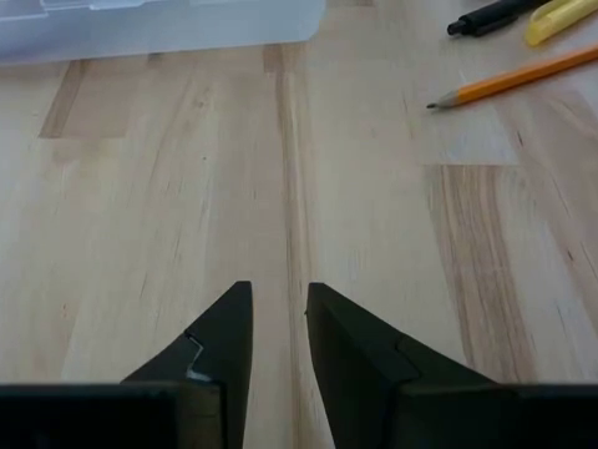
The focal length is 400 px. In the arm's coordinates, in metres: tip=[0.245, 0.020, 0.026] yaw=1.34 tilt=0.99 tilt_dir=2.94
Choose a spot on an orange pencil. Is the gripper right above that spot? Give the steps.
Orange pencil: at (540, 70)
Going straight down, the gripper lands at: (278, 346)
Offset right in the image ≈ 0.139 m
Offset up in the image ≈ 0.132 m
Image right, in the arm's axes = (cos(yaw), sin(yaw)) = (cos(1.34), sin(1.34)) = (0.229, 0.973)
Image up, in the arm's axes = (-sin(yaw), cos(yaw)) = (-0.973, 0.229)
Move = offset right * image right + offset up * image up = 0.139 * (0.229, 0.973) + 0.132 * (-0.973, 0.229) = (-0.097, 0.165) m
Target = tip + move = (0.245, 0.020) + (-0.097, 0.165) = (0.148, 0.185) m
Length of the move = sqrt((-0.097)^2 + 0.165^2) = 0.191 m
Lined up (within 0.02 m)? 0.191 >= 0.02, so no
